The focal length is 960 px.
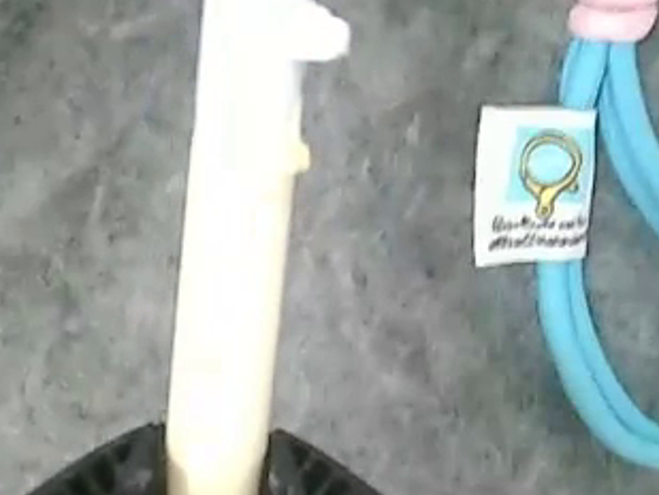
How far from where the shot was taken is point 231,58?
4.65 inches

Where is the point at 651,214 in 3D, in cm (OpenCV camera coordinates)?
(6.5, -0.7, 20.1)

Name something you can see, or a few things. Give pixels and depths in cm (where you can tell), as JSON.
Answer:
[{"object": "small white tag", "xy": [534, 184], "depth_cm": 19.6}, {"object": "white pen", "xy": [239, 222]}]

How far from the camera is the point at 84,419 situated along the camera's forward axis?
0.189m

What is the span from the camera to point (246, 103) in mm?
118

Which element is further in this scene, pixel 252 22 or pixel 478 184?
pixel 478 184

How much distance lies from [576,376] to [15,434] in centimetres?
11.5

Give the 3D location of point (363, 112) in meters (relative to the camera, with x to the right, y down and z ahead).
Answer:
(0.007, -0.026, 0.189)

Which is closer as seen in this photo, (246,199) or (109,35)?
(246,199)

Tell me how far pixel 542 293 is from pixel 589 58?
0.047m

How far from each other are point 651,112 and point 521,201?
1.24 inches

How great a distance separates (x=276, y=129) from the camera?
0.120 meters

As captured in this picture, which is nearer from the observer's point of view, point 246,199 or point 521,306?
point 246,199

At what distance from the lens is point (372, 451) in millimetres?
199

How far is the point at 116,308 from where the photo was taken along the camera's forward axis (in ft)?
0.613

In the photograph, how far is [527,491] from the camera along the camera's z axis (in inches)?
8.11

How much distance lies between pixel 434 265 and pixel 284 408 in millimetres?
42

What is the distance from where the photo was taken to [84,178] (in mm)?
183
